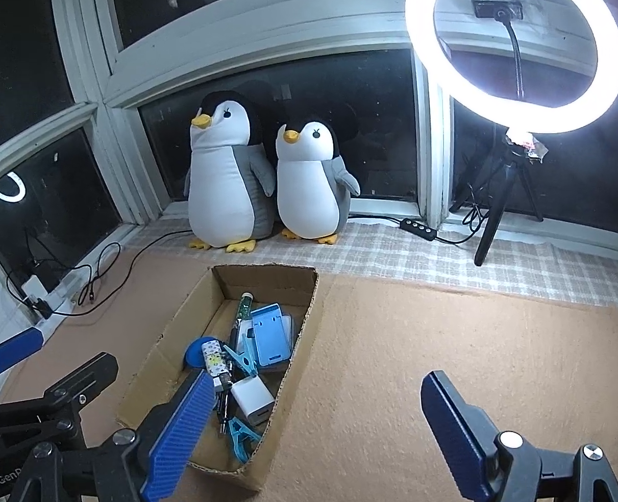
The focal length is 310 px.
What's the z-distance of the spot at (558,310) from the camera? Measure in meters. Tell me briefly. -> The depth is 0.332 m.
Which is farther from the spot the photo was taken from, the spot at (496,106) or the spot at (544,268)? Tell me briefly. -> The spot at (544,268) is further.
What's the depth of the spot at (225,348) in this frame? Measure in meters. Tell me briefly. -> About 0.340 m from the camera.
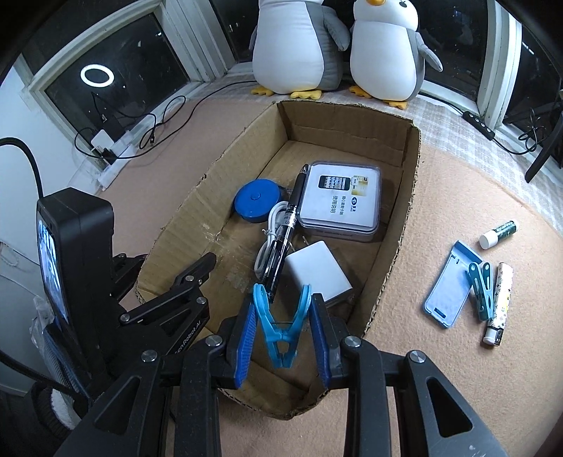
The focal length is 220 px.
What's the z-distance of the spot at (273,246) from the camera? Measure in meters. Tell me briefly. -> The depth is 0.178 m.
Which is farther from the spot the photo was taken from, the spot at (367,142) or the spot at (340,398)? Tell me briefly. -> The spot at (367,142) is further.
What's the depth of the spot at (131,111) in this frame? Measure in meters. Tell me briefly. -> About 0.413 m from the camera.
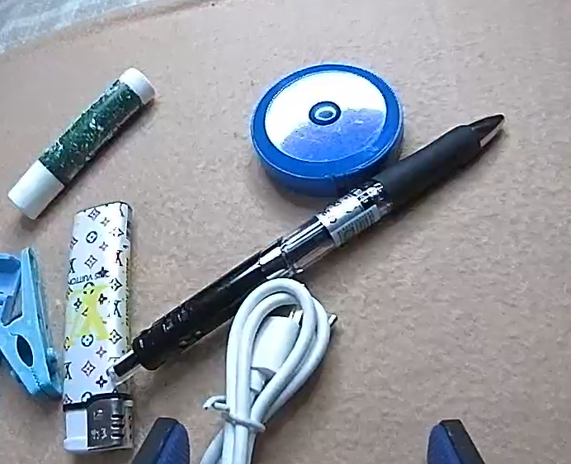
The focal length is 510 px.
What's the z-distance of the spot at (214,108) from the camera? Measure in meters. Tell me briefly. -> The depth is 0.192 m.
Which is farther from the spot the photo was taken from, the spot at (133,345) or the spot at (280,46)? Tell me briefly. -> The spot at (280,46) is further.
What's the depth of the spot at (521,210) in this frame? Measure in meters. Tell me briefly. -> About 0.148 m from the camera.
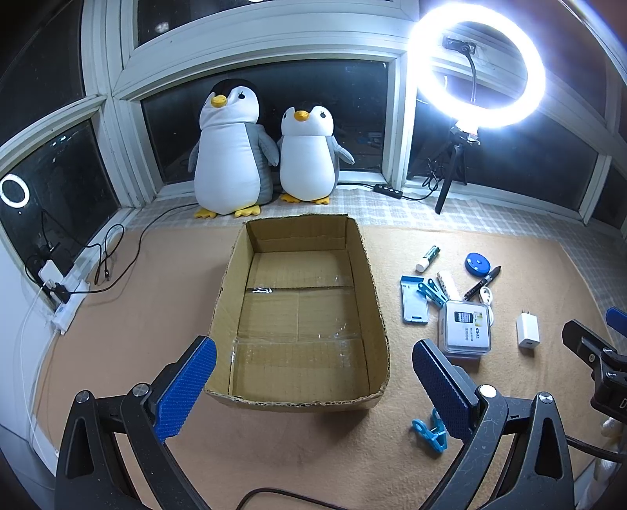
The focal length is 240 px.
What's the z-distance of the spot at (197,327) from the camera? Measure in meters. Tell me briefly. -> The depth is 0.300 m.
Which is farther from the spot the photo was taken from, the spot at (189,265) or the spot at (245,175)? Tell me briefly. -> The spot at (245,175) is further.
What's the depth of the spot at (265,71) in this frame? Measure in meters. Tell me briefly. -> About 0.397 m from the camera.
